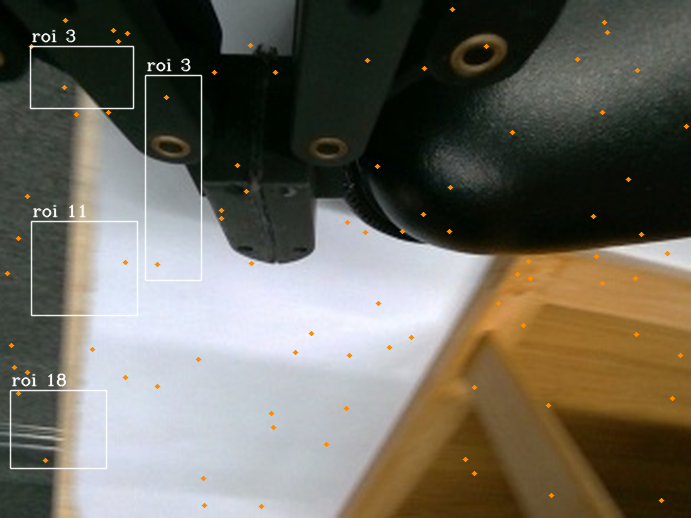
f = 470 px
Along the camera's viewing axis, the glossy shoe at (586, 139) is 76 mm out.
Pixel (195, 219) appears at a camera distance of 135 mm.
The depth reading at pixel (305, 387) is 180 mm.
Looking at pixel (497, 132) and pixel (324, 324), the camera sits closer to pixel (497, 132).
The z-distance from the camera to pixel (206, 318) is 155 mm.
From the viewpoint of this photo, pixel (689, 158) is 97 mm away.
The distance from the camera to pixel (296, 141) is 70 mm.
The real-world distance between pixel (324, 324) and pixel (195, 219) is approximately 58 mm.
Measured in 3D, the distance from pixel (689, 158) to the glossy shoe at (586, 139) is 38 mm.
